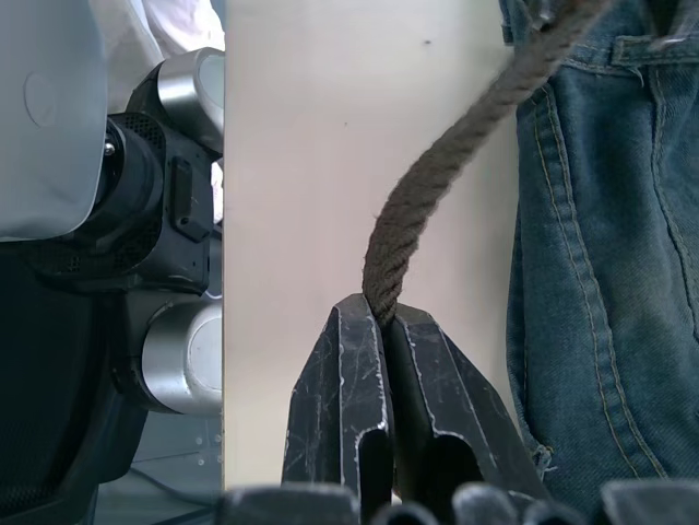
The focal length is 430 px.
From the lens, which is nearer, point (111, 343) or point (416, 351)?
point (416, 351)

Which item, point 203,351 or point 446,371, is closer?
point 446,371

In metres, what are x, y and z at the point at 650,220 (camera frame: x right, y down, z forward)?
(0.121, -0.017, 0.171)

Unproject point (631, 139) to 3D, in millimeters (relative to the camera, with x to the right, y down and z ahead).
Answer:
(118, -51, 178)

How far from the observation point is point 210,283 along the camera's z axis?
35.6 cm

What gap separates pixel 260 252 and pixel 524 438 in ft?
0.46

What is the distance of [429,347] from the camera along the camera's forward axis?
0.07 metres

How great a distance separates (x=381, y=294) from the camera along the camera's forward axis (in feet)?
0.27

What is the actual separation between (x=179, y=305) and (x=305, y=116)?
0.657 feet

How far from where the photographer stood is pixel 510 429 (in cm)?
6.2

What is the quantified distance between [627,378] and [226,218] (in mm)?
185

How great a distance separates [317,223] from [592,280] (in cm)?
12.1

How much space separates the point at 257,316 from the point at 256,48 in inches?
5.61

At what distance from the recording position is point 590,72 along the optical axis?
186mm

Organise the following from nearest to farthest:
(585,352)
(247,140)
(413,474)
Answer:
(413,474) → (585,352) → (247,140)

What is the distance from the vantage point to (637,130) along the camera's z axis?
0.586 feet

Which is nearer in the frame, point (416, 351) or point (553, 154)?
point (416, 351)

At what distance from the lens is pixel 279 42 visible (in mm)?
228

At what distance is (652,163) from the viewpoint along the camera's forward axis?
17.5 cm

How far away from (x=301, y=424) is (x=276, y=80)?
0.20 metres

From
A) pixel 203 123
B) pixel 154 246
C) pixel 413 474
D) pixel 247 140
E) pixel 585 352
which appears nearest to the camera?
pixel 413 474

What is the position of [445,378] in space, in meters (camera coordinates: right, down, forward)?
(0.015, 0.018, 0.066)

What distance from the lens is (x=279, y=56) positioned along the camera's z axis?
0.743 ft
